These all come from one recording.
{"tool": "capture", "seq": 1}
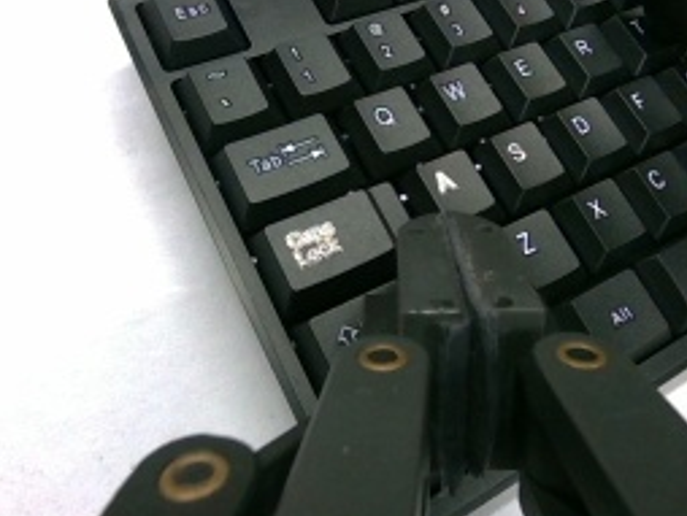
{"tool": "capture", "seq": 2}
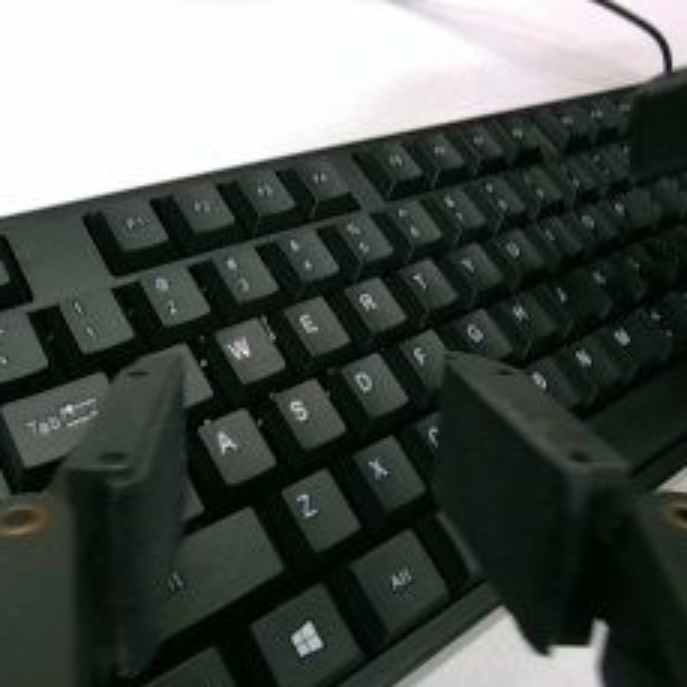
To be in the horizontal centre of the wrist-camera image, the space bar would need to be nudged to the left.
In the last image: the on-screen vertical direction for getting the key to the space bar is up
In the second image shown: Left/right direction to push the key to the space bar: right.
